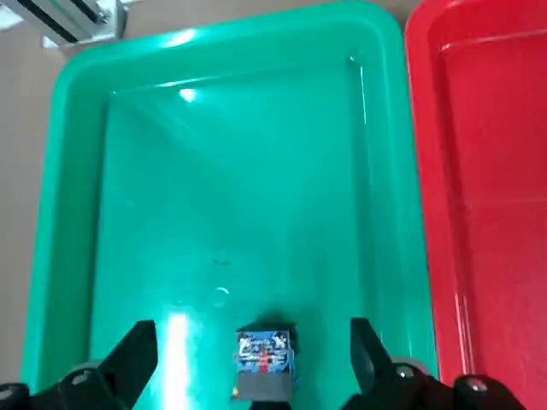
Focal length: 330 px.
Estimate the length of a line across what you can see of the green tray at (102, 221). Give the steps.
Real span ≈ 26.2 cm
Opposite edges: (36, 234), (418, 197)
Span in pixels = √((418 - 36)² + (234 - 197)²) = 384 px
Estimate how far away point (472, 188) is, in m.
0.21
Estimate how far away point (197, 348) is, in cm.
22.9
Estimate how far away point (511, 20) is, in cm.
21.0
